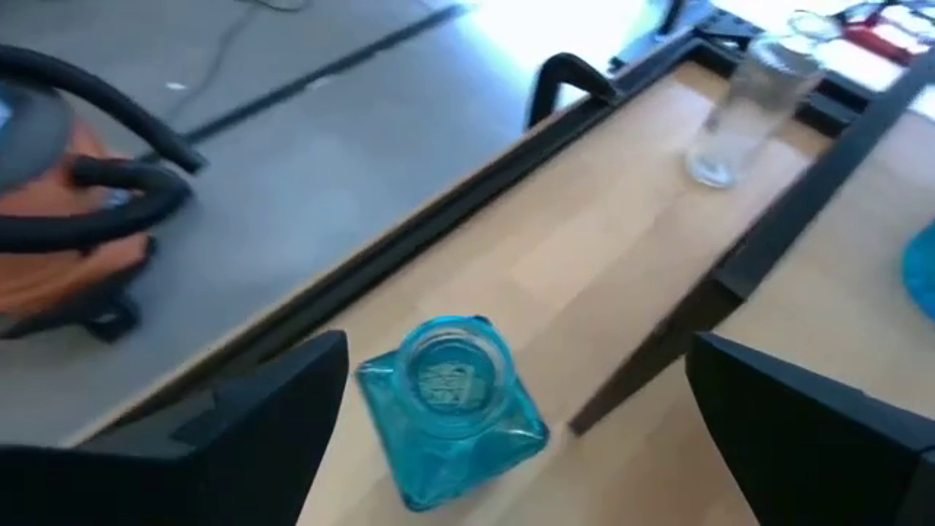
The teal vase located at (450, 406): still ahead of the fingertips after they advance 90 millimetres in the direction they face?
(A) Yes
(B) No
(B)
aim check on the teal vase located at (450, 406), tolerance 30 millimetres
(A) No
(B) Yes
(A)
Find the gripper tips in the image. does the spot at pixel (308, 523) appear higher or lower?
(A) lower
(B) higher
(A)
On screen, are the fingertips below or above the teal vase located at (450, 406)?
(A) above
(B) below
(A)
